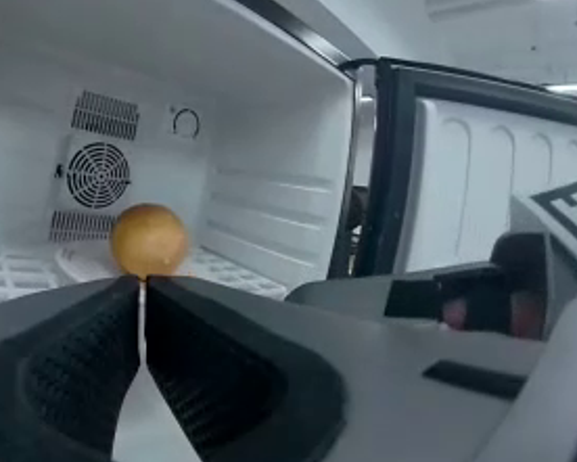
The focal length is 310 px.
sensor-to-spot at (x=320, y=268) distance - 36.9 centimeters.
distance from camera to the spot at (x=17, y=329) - 6.1 centimeters.
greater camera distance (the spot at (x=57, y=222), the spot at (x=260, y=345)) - The spot at (x=57, y=222).
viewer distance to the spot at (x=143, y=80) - 33.4 centimeters.
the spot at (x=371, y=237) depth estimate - 35.0 centimeters.
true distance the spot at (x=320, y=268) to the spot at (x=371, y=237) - 6.1 centimeters.
